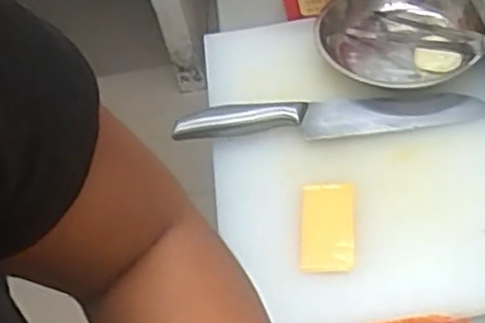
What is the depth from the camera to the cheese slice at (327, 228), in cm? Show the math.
Edge pixels: (327, 184), (327, 274)
Physical size parallel to the image plane ~ 7.0 cm
Apparent size = 274 - 184 = 90 px
Focal length ~ 690 px
Depth = focal length * physical size / apparent size = 690 * 7.0 / 90 = 53.7 cm
